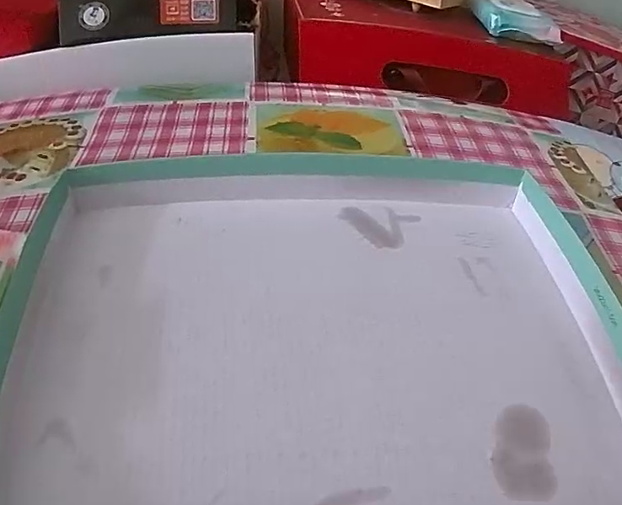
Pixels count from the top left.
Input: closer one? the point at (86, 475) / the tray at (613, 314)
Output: the point at (86, 475)
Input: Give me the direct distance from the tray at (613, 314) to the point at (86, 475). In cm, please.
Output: around 26 centimetres
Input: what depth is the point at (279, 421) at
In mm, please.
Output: around 196 millimetres
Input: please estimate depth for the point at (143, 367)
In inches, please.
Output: around 8 inches
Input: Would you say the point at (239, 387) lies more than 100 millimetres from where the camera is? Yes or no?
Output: yes
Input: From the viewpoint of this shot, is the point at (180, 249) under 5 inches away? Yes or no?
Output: no
